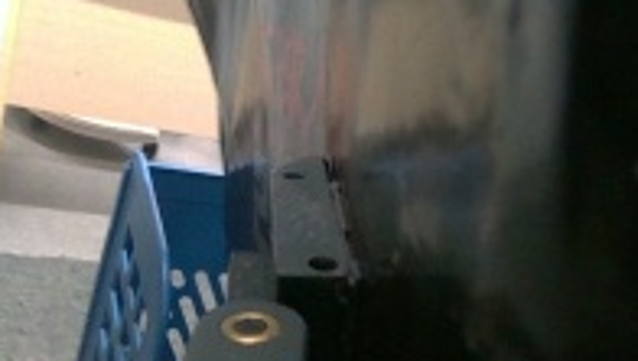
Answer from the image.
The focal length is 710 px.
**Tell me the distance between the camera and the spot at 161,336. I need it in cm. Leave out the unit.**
19

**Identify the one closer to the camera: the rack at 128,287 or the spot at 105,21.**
rack at 128,287

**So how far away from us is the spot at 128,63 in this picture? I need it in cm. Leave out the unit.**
150

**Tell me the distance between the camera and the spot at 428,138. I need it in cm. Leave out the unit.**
7

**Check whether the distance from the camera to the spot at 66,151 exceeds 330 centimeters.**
no

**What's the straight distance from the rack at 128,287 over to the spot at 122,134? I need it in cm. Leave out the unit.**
190

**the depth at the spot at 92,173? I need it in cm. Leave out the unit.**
195

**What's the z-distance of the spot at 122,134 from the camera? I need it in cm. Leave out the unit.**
204

